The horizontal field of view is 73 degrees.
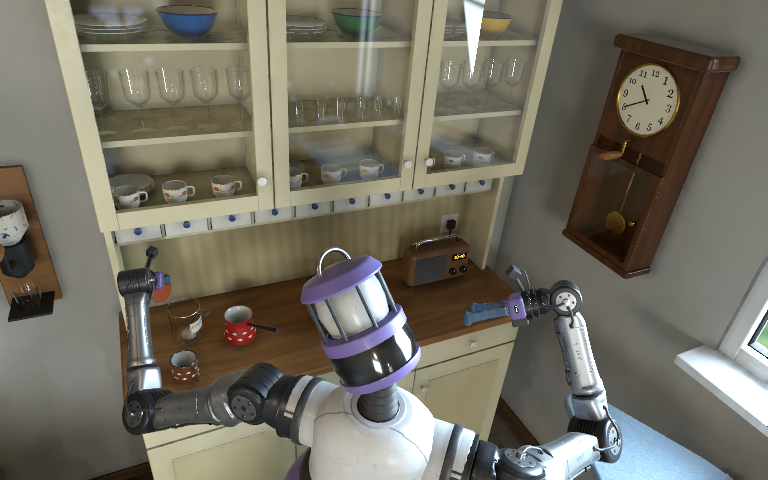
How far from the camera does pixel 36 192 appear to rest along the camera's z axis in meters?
1.456

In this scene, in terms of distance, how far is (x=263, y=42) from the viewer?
1.221m

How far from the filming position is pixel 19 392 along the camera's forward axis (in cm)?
174.1

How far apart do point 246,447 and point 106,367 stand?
0.615 m

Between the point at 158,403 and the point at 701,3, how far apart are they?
1709 millimetres

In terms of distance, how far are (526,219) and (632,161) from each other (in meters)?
0.594

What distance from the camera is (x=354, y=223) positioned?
1.948 meters

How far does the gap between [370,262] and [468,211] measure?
1350 millimetres

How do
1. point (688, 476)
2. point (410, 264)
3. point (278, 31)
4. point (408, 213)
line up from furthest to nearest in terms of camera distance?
point (408, 213) > point (410, 264) > point (688, 476) > point (278, 31)

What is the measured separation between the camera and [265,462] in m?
1.726

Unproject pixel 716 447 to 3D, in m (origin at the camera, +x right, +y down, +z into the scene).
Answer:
(1.010, 0.630, 1.570)

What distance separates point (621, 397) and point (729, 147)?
0.958 metres

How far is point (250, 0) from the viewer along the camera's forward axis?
1.165 meters

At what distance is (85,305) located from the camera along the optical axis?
5.533ft

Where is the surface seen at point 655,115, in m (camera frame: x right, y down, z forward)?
(0.769, -0.353, 1.464)

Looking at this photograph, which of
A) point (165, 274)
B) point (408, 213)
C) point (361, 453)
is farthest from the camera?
point (408, 213)

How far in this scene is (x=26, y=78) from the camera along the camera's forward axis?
4.311 ft

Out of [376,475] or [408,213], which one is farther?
[408,213]

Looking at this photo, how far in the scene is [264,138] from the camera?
4.398 ft

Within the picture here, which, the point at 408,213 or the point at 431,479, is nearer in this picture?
the point at 431,479

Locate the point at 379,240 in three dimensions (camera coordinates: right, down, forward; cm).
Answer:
(-1.8, 0.2, 204.2)

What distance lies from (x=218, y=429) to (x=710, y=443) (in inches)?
59.21

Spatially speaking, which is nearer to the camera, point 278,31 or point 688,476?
point 278,31
